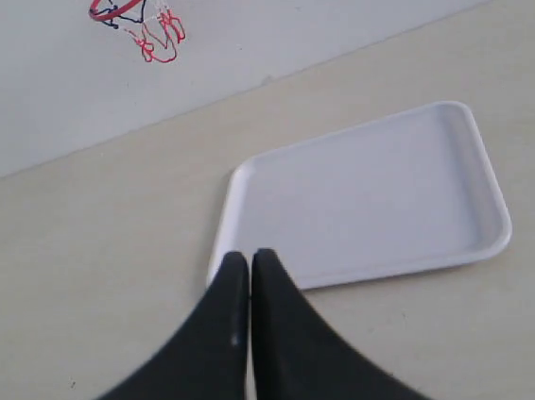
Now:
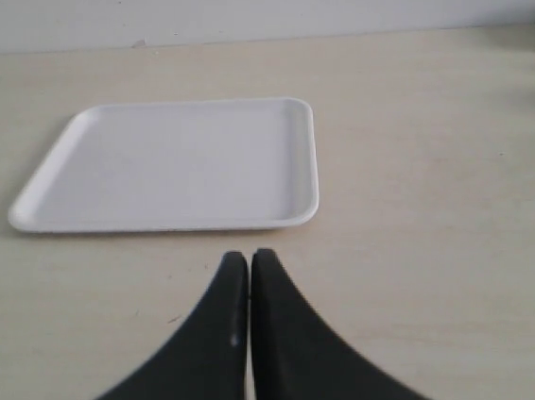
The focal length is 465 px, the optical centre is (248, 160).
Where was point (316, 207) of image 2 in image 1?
[509, 229]
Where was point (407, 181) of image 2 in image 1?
out of view
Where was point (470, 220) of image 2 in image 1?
out of view
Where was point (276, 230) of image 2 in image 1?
[470, 265]
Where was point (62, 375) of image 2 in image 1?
out of view
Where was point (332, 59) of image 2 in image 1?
[476, 40]
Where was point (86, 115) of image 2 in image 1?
[243, 169]
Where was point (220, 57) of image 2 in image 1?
[351, 71]
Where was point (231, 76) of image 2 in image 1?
[368, 91]
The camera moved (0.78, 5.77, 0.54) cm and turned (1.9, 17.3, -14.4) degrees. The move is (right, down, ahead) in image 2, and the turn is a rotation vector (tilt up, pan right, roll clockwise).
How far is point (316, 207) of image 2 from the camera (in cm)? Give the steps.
Same point in image 1: (509, 229)
Lens distortion: small
Without the rotation = (509, 229) rotated by (-1.9, -17.3, 14.4) degrees = (326, 277)
Shift in y = 277 - 207 = 70 px
Pixels from centre = 277 - 160 = 117 px
Depth = (focal length × move down - pixels from centre × move ahead) / shift = (465 × 5.77 - 117 × 0.54) / 70 = (2683.05 - 63.18) / 70 = 2619.87 / 70 = 37.4 cm
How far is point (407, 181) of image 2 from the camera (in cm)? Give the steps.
Same point in image 1: out of view, so can't triangulate
Estimated depth ≈ 39.8 cm
